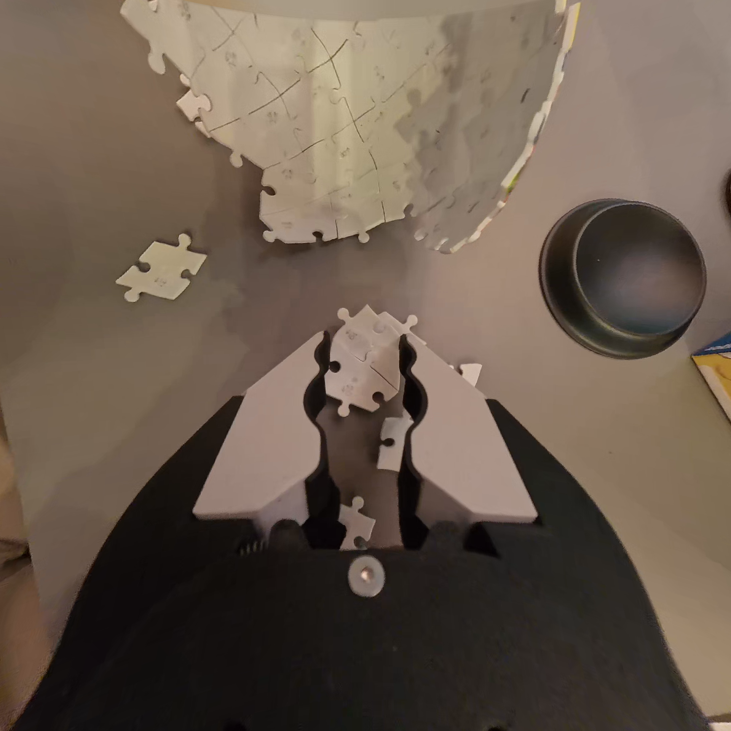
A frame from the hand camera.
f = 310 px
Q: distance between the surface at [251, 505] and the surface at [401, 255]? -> 14.1 cm
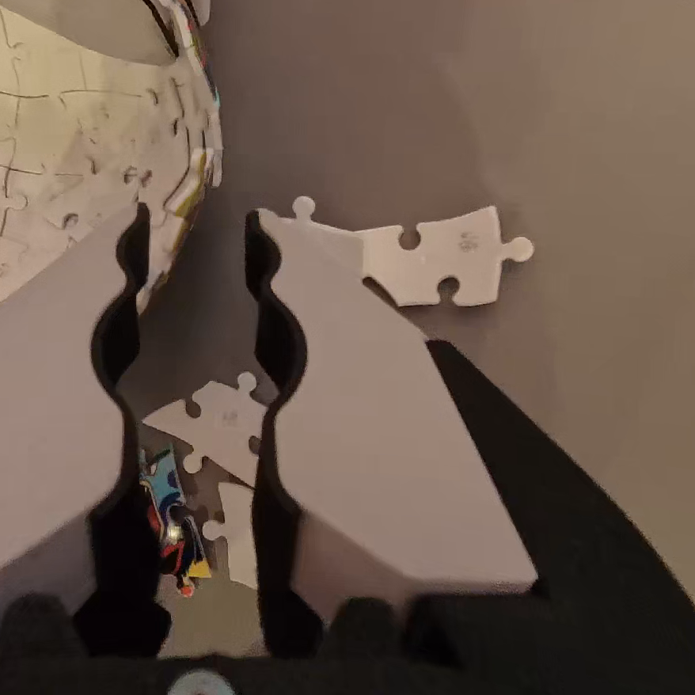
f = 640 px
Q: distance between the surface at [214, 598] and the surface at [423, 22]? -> 17.4 cm
